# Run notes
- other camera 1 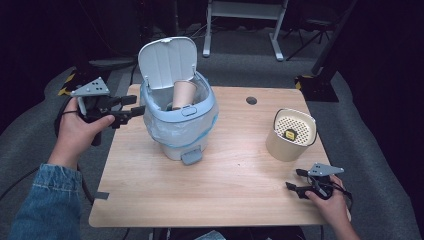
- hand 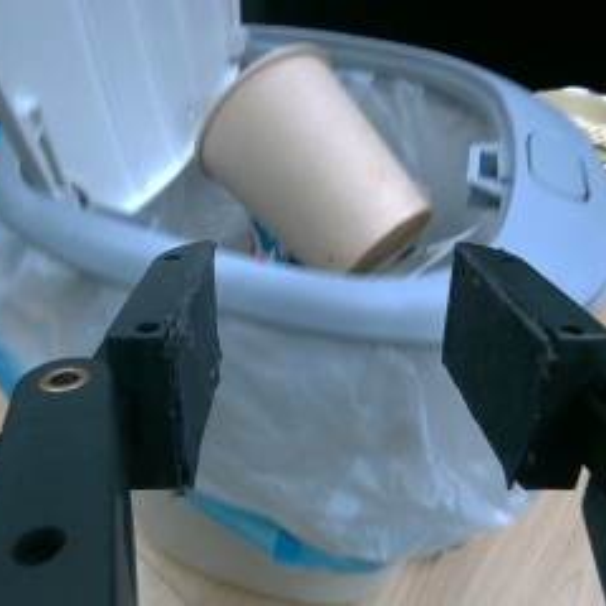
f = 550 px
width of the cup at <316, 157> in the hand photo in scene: 5.9 cm
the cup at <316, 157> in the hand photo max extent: 9.0 cm
